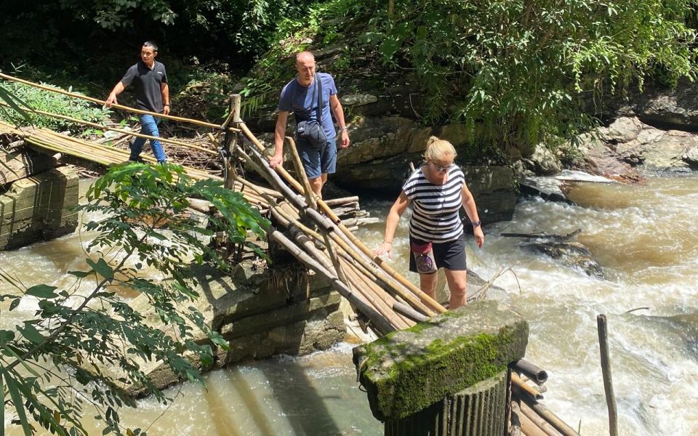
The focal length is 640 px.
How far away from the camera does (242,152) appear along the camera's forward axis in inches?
208

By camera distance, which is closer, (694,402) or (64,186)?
(694,402)

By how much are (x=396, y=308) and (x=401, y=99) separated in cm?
552

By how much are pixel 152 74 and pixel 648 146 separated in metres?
9.19

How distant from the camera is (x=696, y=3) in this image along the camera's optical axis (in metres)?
9.48

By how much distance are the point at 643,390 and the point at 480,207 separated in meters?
3.81

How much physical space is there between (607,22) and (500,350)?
615 centimetres

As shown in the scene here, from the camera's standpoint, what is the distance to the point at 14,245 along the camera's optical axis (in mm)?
7055

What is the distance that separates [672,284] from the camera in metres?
7.02

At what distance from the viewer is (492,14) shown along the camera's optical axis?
7.29 meters

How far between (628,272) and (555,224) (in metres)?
1.63

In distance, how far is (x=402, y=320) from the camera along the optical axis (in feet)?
12.3

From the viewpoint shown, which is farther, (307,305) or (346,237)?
(307,305)

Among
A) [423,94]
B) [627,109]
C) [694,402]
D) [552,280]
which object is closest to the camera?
[694,402]

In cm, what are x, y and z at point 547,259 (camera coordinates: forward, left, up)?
(760, -236, -49)

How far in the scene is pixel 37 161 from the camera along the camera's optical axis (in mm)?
7199

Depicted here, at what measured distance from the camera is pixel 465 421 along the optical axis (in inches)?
92.8

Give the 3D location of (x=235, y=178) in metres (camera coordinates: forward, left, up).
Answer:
(5.30, 0.94, 0.33)

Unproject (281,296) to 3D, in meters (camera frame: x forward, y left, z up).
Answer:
(5.41, 0.57, -0.67)

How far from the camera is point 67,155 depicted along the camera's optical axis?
22.0 feet

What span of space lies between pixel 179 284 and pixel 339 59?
284 inches

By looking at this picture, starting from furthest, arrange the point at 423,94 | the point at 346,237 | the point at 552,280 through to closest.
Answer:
the point at 423,94 > the point at 552,280 > the point at 346,237

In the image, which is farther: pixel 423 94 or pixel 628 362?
pixel 423 94
